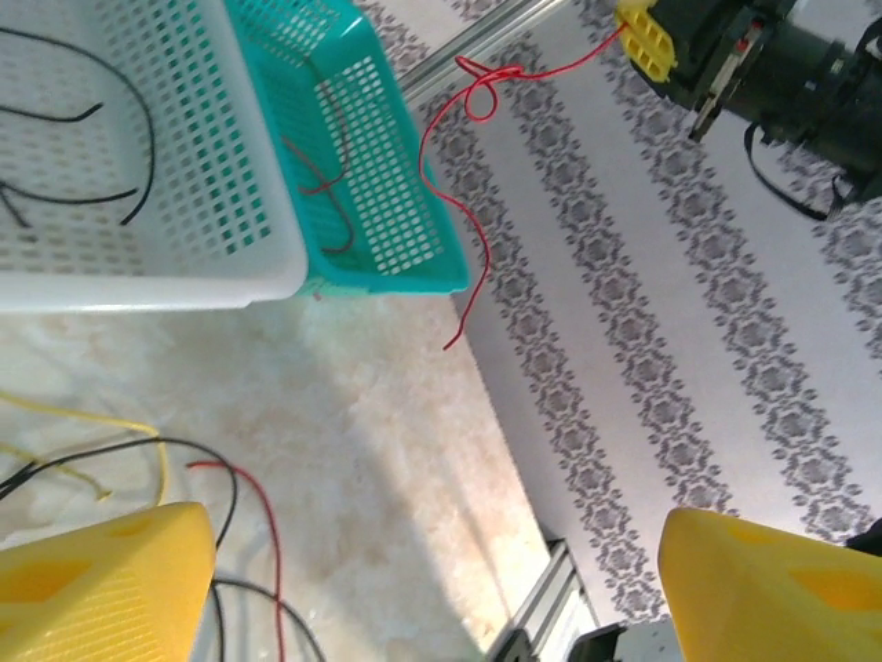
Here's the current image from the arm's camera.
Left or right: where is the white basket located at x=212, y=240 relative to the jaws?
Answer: Left.
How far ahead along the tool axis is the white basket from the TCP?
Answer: 29.0 centimeters.
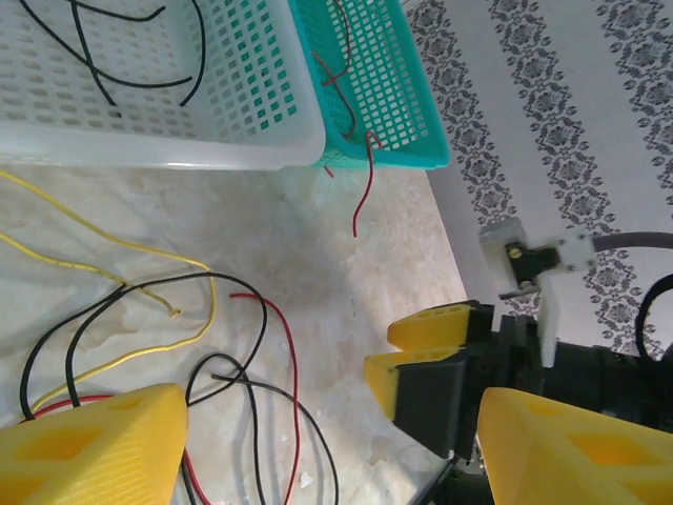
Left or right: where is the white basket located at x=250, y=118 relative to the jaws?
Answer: Left.
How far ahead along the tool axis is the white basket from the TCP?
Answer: 29.6 centimeters.
